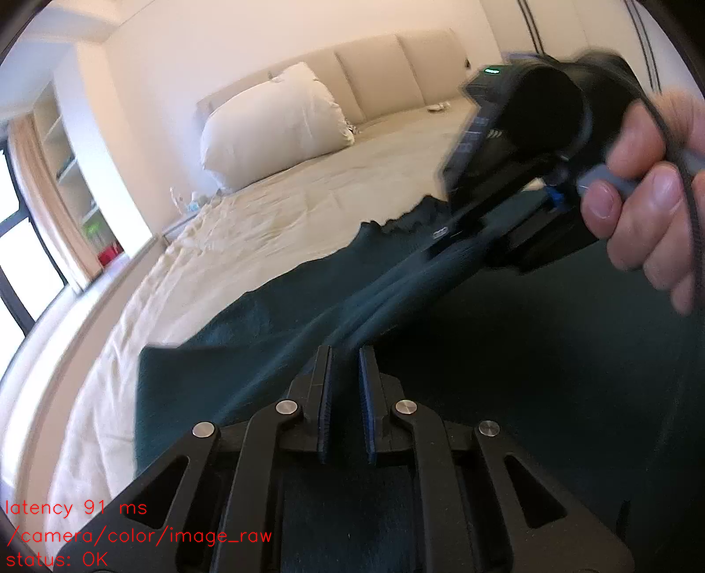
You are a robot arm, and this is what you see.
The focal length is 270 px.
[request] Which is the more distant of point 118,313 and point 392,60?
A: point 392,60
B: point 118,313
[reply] A: point 392,60
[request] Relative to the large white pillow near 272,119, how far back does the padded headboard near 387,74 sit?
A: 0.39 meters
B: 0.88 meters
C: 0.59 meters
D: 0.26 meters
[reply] C: 0.59 meters
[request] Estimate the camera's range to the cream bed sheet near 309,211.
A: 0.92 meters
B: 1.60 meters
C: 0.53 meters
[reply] C: 0.53 meters
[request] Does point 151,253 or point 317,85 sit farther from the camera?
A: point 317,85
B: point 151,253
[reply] B: point 151,253
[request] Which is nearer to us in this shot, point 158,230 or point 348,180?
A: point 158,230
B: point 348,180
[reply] B: point 348,180
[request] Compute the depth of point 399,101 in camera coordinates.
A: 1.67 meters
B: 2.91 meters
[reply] A: 1.67 meters
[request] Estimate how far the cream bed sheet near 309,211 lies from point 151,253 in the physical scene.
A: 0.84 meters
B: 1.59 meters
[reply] B: 1.59 meters
